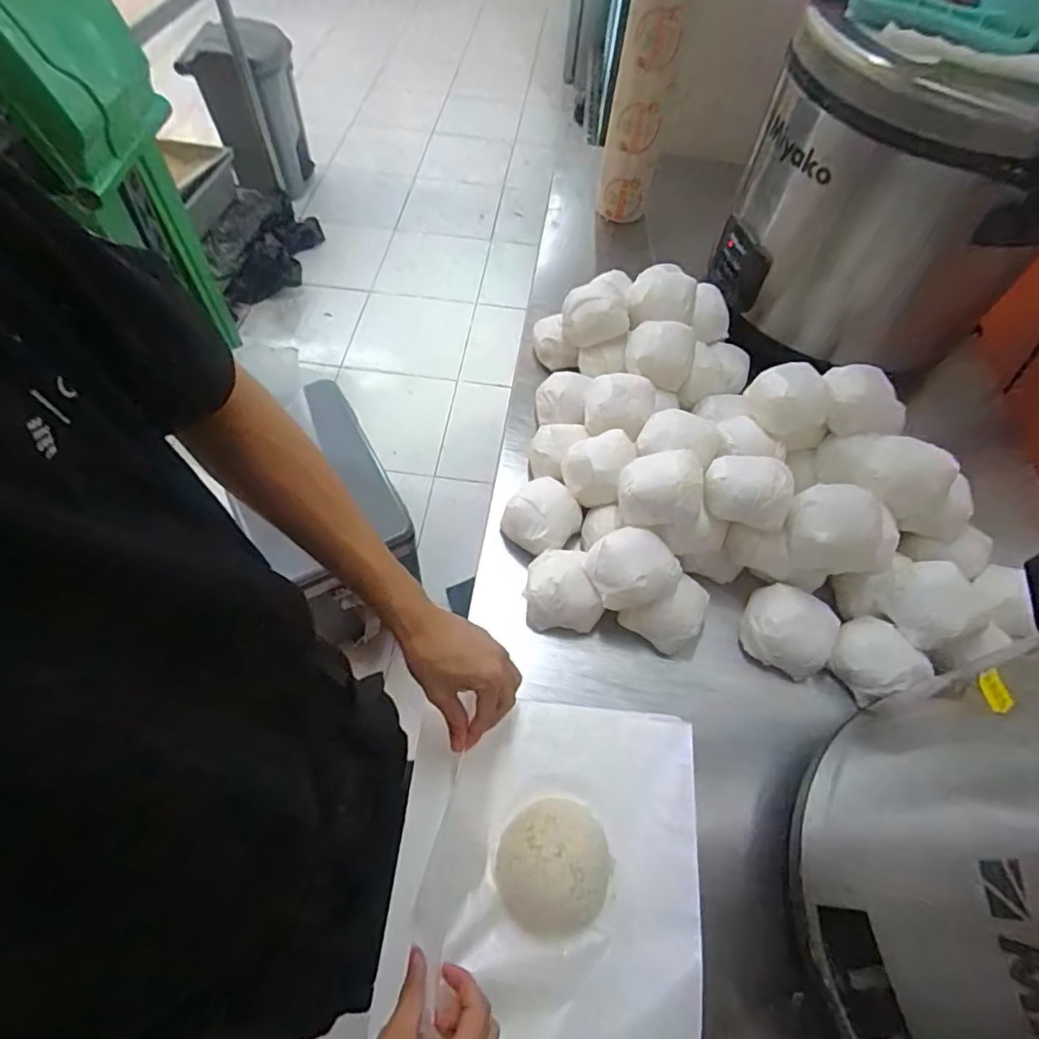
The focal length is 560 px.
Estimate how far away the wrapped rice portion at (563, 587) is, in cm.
59.2
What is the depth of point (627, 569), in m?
0.54
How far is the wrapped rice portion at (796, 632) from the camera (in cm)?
57.7
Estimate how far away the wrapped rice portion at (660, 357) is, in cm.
70.8
